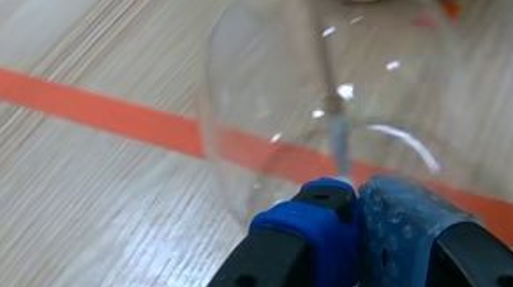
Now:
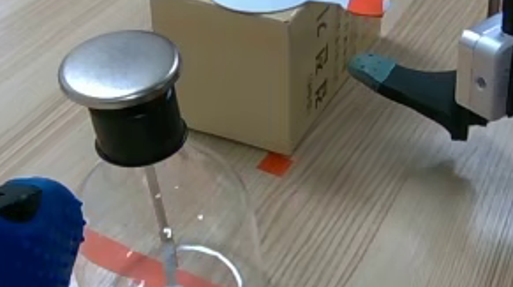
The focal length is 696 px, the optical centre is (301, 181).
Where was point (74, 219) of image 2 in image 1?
on the gripper
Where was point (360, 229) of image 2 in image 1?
out of view
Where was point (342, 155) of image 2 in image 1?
out of view
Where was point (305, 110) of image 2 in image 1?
out of view
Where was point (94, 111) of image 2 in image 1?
out of view
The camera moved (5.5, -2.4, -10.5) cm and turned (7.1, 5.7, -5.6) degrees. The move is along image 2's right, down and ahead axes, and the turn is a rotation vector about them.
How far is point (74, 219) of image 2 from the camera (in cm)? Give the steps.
Match in image 1: it moves with the camera, so can't triangulate
Estimated depth ~ 11.1 cm
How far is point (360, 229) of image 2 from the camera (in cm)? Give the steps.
Match in image 1: out of view, so can't triangulate
Estimated depth ~ 41.5 cm
